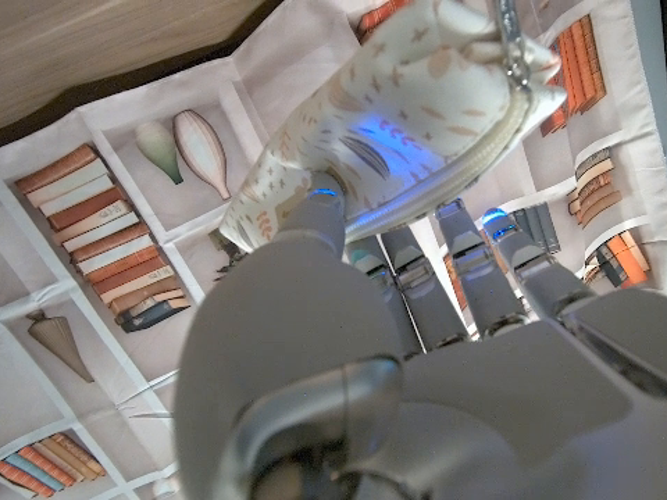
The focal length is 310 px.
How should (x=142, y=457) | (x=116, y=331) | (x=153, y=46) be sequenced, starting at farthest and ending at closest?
(x=142, y=457), (x=116, y=331), (x=153, y=46)

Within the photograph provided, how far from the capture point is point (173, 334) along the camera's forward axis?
567 mm

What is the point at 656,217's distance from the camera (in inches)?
19.50

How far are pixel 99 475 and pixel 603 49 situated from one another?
3.740ft

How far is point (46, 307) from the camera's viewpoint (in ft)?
1.80

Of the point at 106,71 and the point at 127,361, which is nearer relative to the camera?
the point at 106,71

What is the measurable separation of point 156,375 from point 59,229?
25.8cm

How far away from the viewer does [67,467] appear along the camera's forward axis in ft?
2.08

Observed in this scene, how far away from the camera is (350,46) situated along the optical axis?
45.0 centimetres

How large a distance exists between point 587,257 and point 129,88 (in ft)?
2.69

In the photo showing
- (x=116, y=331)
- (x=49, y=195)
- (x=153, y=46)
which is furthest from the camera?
(x=116, y=331)

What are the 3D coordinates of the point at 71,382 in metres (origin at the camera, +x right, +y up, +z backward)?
(-0.449, -0.214, -0.595)

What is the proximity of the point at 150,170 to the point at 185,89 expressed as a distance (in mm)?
120

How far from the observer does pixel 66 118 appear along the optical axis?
480mm

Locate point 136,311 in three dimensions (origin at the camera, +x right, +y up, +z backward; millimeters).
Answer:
(-320, -96, -557)

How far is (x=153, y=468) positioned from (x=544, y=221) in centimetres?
83.4

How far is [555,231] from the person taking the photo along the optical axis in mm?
489

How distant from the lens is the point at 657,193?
48.1 cm

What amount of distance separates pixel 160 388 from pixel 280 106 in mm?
494

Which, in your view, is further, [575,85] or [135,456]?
[135,456]

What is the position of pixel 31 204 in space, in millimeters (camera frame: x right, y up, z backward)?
(-438, 59, -523)

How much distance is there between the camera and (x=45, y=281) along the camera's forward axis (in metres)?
0.54

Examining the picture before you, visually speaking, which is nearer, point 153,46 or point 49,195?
point 153,46
